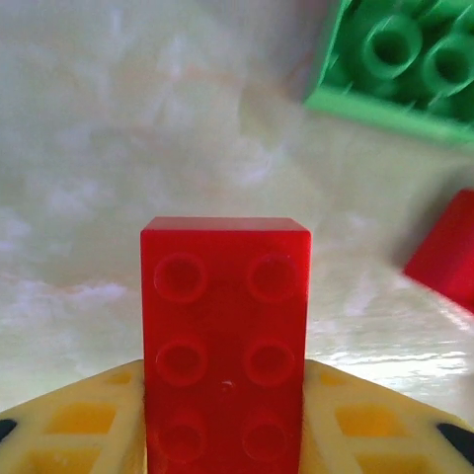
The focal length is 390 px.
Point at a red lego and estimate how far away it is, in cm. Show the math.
Pixel: (225, 280)
Edge pixels: (144, 345), (304, 345)
Size in the image = 304 − 144 = 160 px
Real size ≈ 3.1 cm
Distance from the camera = focal length × real size ÷ size in the image = 390 × 3.1 ÷ 160 = 7.6 cm
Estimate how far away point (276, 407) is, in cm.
7.7
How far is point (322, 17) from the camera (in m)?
0.114
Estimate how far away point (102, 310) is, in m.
0.123
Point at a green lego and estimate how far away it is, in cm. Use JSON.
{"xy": [438, 69], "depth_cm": 9.9}
